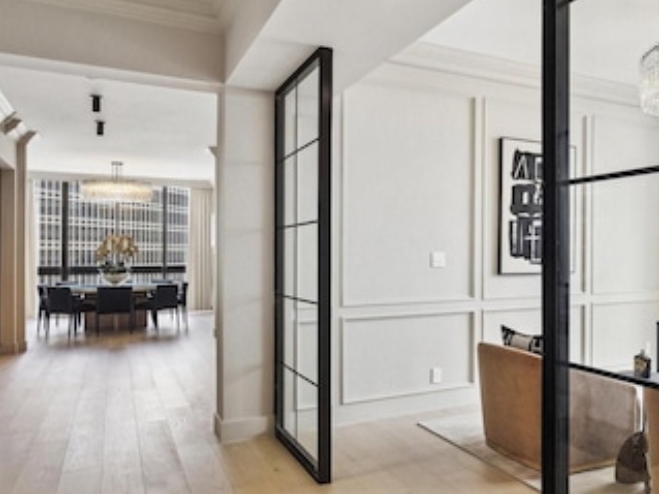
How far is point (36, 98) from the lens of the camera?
19.5 ft

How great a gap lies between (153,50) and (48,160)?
22.8 ft

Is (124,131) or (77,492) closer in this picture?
(77,492)

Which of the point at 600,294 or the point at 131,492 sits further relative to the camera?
the point at 131,492

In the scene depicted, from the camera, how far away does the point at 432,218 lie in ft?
14.5

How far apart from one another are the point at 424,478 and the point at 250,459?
3.46 feet

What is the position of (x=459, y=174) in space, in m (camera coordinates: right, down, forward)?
(1.07, -0.58, 4.52)

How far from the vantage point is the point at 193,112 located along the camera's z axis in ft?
21.1

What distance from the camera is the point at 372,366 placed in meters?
4.23

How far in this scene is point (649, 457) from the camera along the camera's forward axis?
1069 mm

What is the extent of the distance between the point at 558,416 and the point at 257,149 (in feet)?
9.83

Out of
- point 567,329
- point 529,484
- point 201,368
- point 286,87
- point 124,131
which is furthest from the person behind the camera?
point 124,131

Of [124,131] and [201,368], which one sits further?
[124,131]

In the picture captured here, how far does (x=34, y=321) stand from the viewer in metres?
10.5

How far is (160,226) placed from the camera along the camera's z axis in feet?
40.0

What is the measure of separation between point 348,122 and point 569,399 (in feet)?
10.5

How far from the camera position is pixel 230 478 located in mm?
3155

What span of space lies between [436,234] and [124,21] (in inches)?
101

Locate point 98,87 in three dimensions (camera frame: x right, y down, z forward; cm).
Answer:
(-211, -146, 554)

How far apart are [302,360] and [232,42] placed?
2004 mm

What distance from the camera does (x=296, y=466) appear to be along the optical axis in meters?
3.31

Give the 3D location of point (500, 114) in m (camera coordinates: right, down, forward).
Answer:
(1.45, -1.10, 4.66)

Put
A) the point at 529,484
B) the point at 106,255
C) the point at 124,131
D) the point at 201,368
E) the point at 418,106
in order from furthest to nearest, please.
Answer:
the point at 106,255 > the point at 124,131 > the point at 201,368 > the point at 418,106 > the point at 529,484
